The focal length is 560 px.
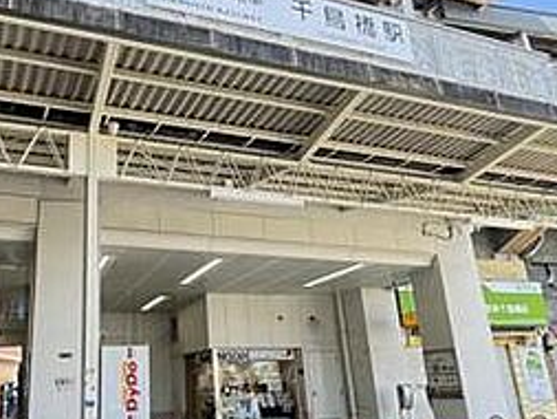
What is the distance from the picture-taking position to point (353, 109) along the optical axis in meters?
7.38

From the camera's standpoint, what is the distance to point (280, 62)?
5890 millimetres

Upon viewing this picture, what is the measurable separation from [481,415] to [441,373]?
1045mm

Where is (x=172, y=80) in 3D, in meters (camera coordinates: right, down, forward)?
(-1.26, -1.48, 6.22)

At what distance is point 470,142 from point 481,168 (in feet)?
2.17

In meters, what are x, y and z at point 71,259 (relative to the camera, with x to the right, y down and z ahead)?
(-3.35, 0.78, 8.39)

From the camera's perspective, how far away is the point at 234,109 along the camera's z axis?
23.9 feet

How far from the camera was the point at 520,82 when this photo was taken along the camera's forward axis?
8.24 metres

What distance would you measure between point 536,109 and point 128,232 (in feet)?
20.5

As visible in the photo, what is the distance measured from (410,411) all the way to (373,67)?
10.7 m

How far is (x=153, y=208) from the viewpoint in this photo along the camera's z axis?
31.7 ft

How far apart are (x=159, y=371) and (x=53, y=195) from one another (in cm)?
941

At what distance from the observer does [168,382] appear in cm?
1630

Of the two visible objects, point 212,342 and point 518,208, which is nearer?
point 518,208

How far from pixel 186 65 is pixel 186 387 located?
1182 centimetres

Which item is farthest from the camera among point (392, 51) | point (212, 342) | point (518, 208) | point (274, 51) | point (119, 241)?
point (212, 342)

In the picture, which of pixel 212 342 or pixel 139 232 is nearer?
pixel 139 232

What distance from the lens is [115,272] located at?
1133cm

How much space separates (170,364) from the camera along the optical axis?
54.3ft

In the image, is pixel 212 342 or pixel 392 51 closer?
pixel 392 51

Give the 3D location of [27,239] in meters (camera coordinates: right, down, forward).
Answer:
(-4.13, 0.48, 8.42)

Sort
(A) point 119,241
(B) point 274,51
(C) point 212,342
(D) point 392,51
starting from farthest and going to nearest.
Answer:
(C) point 212,342
(A) point 119,241
(D) point 392,51
(B) point 274,51

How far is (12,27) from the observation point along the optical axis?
5067 mm
